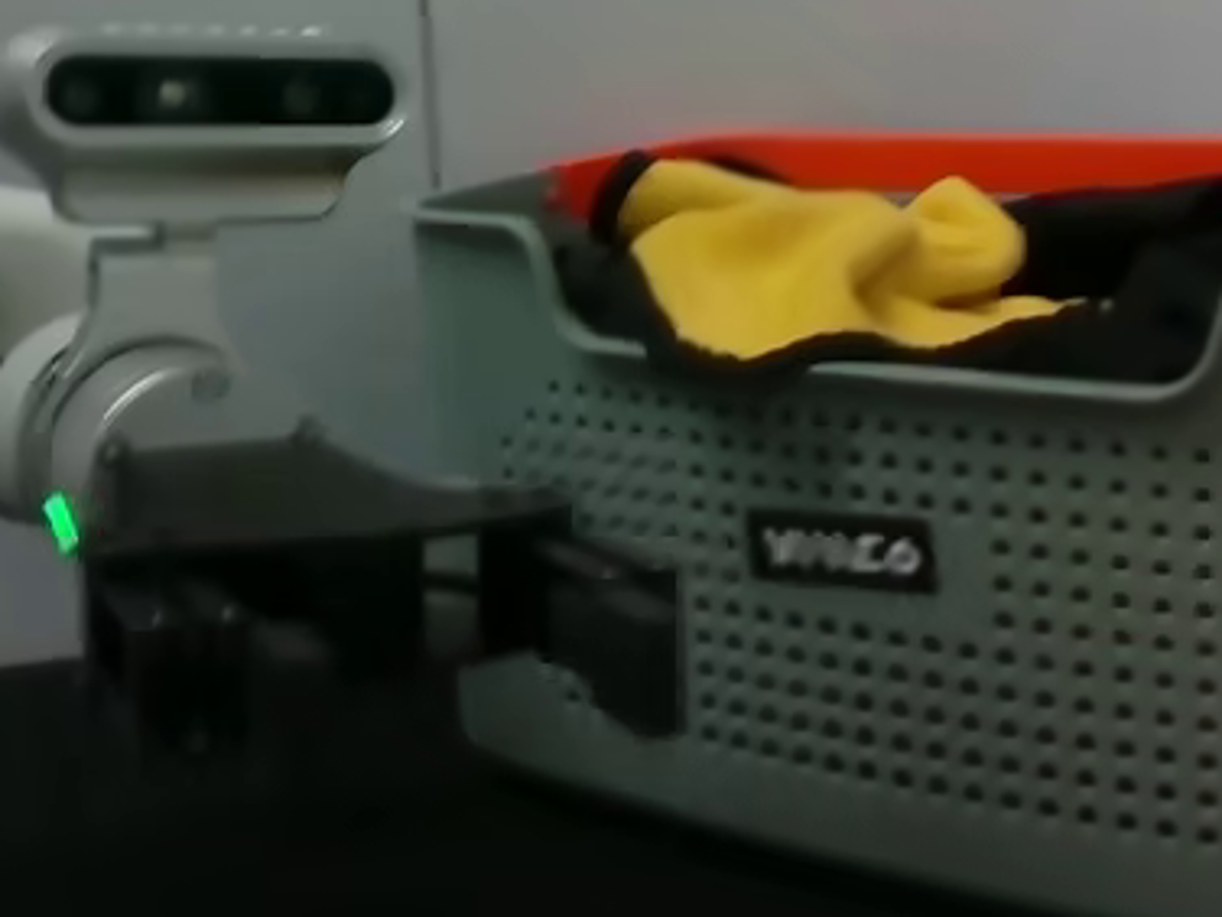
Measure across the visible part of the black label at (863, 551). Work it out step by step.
Actual span ~ 5.4 cm
Edges: (750, 543), (935, 557)
Apparent span = sqrt((935 - 750)**2 + (557 - 543)**2) = 186 px
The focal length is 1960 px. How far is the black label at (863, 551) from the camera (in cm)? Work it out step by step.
Distance = focal length * actual span / apparent span = 1960 * 5.4 / 186 = 56.9 cm
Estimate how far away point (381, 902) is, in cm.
58.7
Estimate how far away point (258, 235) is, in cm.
78.0
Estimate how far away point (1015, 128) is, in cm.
84.4
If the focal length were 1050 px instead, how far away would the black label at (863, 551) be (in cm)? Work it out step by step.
Distance = focal length * actual span / apparent span = 1050 * 5.4 / 186 = 30.5 cm
